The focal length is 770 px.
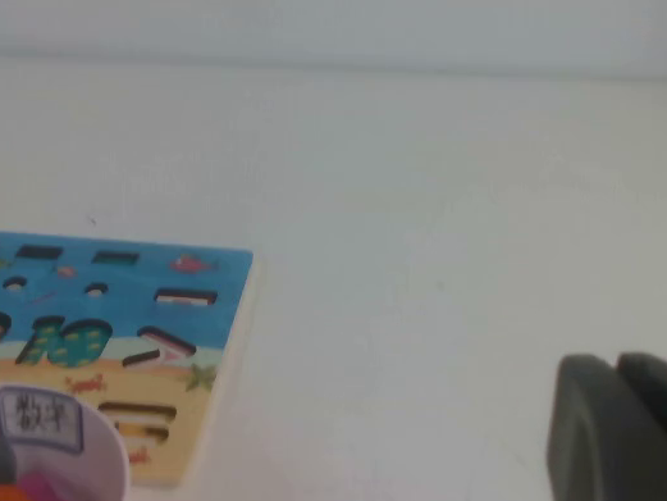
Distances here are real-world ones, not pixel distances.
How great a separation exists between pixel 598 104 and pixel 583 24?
0.082 metres

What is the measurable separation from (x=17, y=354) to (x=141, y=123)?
30.3 centimetres

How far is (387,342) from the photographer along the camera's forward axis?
39.3 centimetres

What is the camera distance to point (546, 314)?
16.47 inches

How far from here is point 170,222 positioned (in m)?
0.497

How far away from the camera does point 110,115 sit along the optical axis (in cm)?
64.7

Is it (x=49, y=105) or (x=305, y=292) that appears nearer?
(x=305, y=292)

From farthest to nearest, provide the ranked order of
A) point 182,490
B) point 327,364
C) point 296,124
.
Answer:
point 296,124 → point 327,364 → point 182,490

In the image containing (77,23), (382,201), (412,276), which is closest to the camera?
(412,276)

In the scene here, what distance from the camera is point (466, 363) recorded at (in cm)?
38.1

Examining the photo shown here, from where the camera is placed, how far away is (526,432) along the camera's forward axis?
341mm

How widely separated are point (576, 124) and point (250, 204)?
30.0cm

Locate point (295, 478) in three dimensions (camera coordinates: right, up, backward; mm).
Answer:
(-16, -93, -315)

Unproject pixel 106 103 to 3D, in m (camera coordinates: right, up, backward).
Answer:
(-0.196, 0.127, -0.669)

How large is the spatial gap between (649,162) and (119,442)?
0.474 meters

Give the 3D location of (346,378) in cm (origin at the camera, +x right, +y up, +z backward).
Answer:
(0.6, -6.1, -36.9)

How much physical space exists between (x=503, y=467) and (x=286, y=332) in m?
0.131

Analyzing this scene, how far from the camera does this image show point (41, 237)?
18.54 inches

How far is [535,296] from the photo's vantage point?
0.433 metres

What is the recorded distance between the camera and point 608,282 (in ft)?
1.471

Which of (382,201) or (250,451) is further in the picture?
(382,201)

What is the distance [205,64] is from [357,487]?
54.9cm

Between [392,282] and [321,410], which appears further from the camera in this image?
[392,282]
